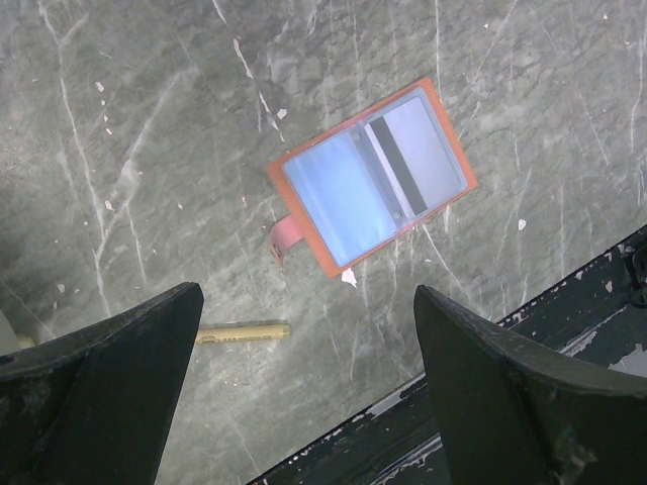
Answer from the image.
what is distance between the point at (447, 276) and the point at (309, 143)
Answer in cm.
17.0 cm.
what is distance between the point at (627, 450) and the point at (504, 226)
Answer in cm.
34.7 cm.
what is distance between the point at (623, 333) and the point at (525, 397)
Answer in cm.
44.6 cm.
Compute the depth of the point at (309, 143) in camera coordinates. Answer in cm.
31.2 cm.
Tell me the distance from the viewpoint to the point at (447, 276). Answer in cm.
35.8 cm.
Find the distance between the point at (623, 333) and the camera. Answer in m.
0.410 m.
